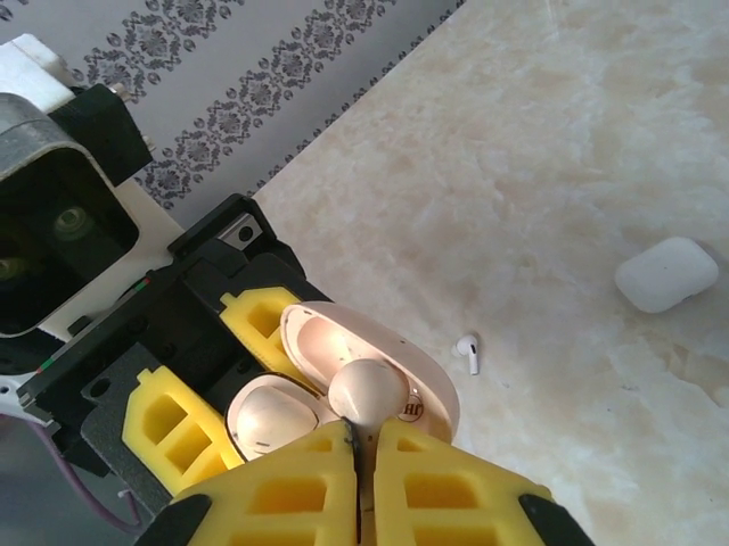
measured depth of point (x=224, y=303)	132 mm
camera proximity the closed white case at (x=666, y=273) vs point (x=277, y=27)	the closed white case at (x=666, y=273)
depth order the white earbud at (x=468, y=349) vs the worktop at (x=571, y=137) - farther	the worktop
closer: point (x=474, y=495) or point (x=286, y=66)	point (x=474, y=495)
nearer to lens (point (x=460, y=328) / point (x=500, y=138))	point (x=460, y=328)
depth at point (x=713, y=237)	330 mm
